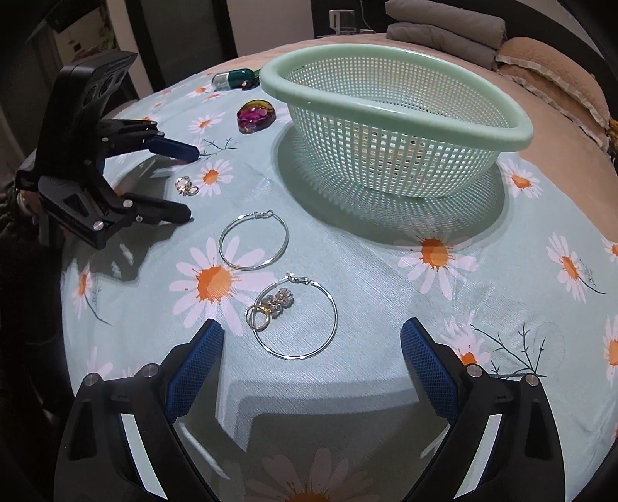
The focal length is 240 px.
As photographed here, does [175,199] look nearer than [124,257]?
No

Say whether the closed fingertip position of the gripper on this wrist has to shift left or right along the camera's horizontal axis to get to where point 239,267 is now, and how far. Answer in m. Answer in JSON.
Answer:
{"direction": "left", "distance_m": 0.041}

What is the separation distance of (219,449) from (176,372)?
2.05 inches

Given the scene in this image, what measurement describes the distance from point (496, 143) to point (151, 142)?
0.26 meters

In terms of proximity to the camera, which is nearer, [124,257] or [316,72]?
[124,257]

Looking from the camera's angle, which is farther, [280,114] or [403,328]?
[280,114]

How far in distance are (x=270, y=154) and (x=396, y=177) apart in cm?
11.5

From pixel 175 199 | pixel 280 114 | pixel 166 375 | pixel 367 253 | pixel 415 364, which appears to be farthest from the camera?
pixel 280 114

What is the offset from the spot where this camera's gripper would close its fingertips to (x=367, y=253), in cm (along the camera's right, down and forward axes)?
(3.3, -3.8, 0.4)

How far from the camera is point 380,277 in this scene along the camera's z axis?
0.12m

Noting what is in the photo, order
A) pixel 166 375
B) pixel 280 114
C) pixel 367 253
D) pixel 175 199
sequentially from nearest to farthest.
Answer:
pixel 166 375, pixel 367 253, pixel 175 199, pixel 280 114

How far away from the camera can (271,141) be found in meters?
0.20

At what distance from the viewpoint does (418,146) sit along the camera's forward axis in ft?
0.31

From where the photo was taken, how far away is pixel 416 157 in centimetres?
10.3

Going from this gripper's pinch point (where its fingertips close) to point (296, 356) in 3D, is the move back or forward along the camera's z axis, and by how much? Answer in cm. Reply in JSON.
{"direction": "back", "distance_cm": 2.4}

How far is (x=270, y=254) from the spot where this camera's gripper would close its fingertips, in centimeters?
4.5

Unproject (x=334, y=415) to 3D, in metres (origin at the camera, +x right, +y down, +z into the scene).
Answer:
(0.012, 0.070, 0.088)

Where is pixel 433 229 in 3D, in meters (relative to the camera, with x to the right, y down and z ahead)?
(0.079, -0.018, 0.136)

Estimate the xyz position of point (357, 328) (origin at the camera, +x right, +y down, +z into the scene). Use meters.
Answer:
(0.024, 0.035, 0.111)

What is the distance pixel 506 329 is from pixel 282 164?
0.645ft

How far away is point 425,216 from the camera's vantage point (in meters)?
0.14

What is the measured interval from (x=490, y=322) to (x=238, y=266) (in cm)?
15.0

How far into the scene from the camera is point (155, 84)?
3.451 ft

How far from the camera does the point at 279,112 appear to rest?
0.24m

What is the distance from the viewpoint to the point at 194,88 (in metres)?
0.40

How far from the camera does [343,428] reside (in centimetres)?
8.4
